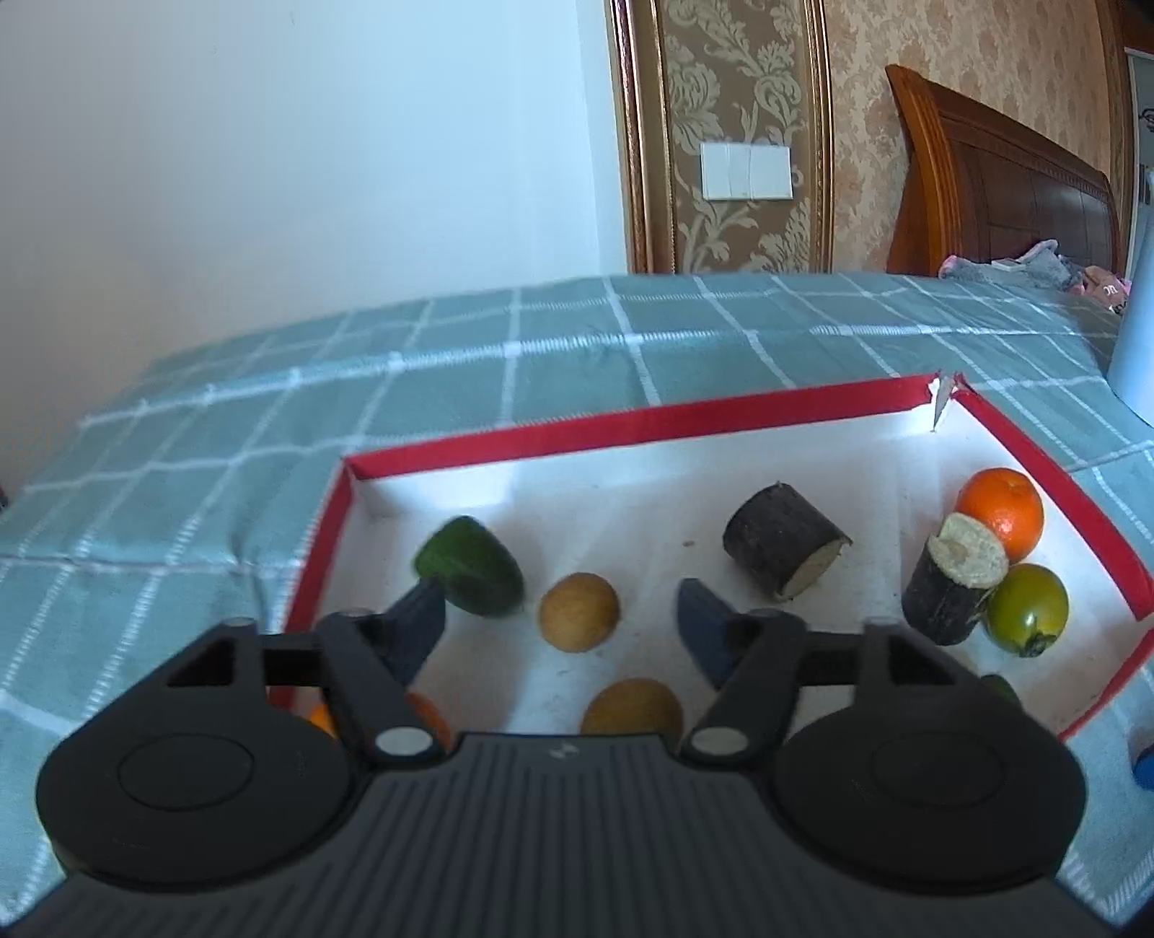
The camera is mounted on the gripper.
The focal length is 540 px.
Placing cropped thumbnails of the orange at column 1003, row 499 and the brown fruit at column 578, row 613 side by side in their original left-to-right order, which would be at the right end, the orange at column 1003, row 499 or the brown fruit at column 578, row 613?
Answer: the orange
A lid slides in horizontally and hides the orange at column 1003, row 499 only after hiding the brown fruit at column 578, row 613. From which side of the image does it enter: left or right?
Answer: left
